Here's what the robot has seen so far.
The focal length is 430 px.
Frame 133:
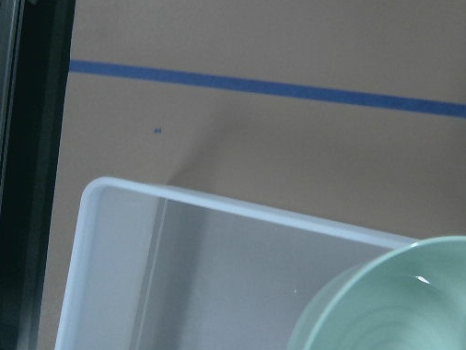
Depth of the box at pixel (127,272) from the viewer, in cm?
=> 33.7 cm
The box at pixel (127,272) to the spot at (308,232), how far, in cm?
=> 14.3 cm
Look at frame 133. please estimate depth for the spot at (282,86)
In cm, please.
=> 32.2 cm
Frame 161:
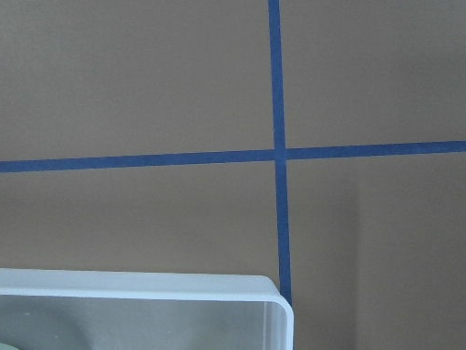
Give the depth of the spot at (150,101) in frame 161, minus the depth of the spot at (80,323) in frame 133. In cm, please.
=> 13.2 cm
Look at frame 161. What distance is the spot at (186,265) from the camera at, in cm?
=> 37.8 cm
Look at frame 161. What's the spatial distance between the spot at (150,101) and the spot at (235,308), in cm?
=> 19.6 cm
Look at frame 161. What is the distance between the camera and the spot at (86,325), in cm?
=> 38.1 cm
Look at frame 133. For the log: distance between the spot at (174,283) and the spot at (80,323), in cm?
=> 9.5 cm
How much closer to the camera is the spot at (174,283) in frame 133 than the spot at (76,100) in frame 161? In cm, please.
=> 5.1 cm
